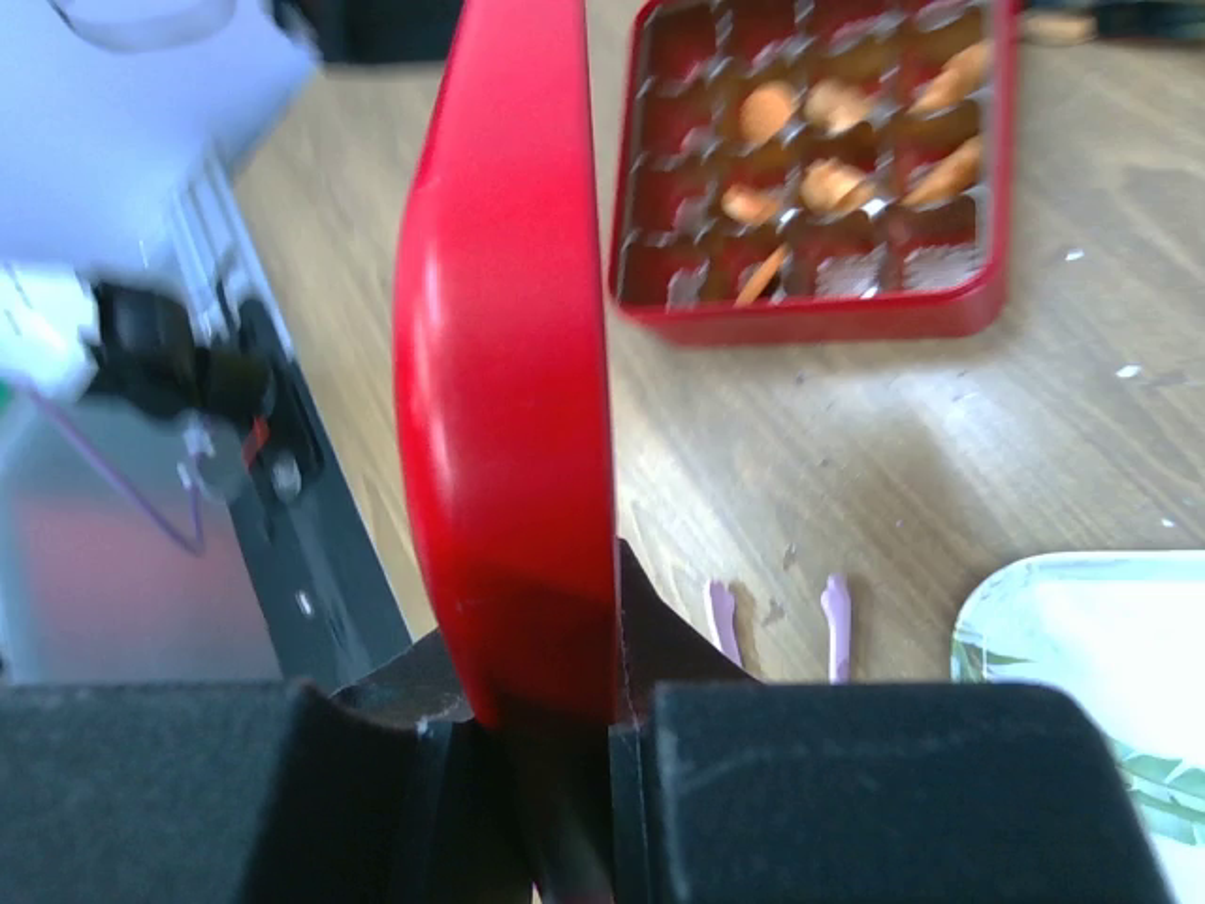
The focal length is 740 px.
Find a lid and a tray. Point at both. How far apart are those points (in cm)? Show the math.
Lid: at (499, 347), depth ≈ 5.5 cm
Tray: at (893, 268), depth ≈ 35.3 cm
Gap in the image plane ≈ 16.7 cm
Depth gap = 35.3 - 5.5 = 29.8 cm
Straight-line distance = sqrt(gap in the image plane^2 + depth gap^2) = sqrt(16.7^2 + 29.8^2) = 34.2 cm
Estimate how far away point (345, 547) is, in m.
0.534
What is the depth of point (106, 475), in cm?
71.5
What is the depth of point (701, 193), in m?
0.395
